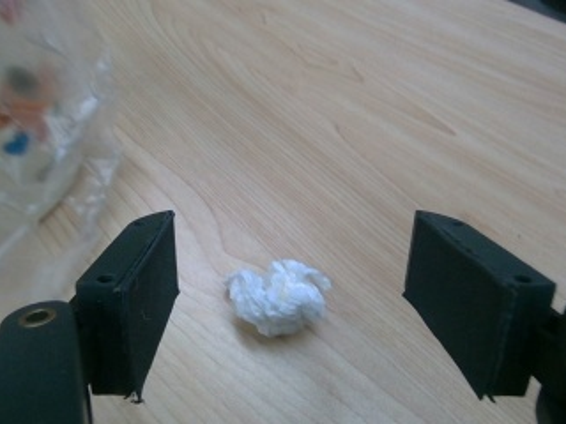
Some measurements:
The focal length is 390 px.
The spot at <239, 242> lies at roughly 19.4 cm from the camera.
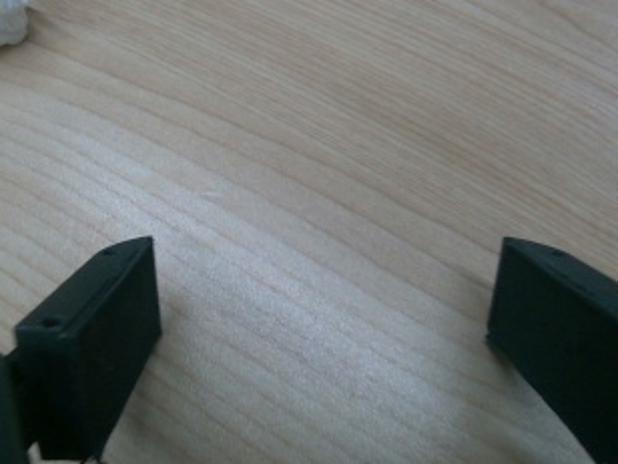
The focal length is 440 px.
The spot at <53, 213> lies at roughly 11.8 cm from the camera.
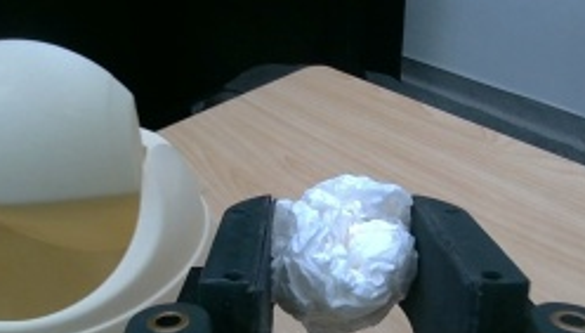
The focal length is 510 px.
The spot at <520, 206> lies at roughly 43.8 cm from the camera.
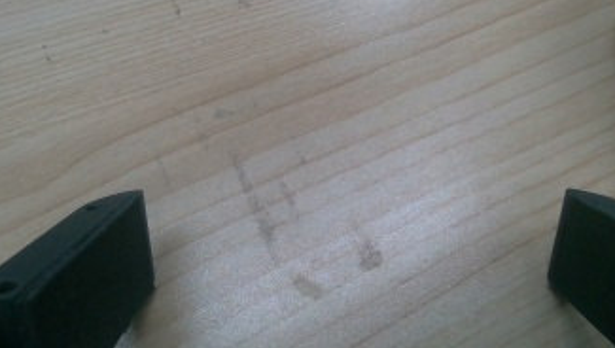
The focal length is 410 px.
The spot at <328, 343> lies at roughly 12.1 cm from the camera.
